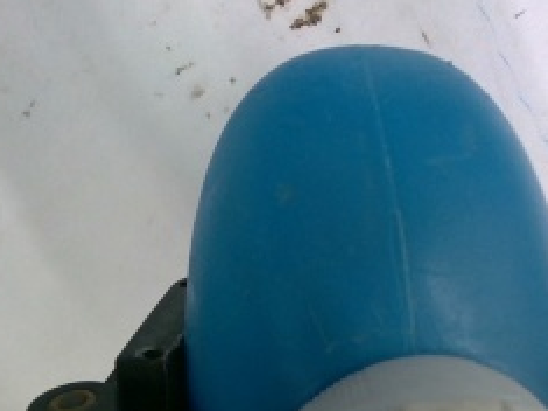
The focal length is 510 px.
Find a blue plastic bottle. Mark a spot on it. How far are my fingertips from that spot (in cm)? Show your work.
Where the fingertips would meet: pixel (354, 307), depth ≈ 11.2 cm
Blue plastic bottle: pixel (374, 248), depth ≈ 7.0 cm
Ahead = object depth − fingertip depth = 7.0 − 11.2 = -4.2 cm
Right of the fingertips ≈ -0.1 cm
Down from the fingertips ≈ -1.0 cm
Total distance = √(ahead² + right² + down²) = √((-4.2)² + (-0.1)² + (-1.0)²) = 4.3 cm
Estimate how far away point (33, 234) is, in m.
0.21
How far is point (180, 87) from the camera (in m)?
0.20
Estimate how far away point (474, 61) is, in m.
0.21
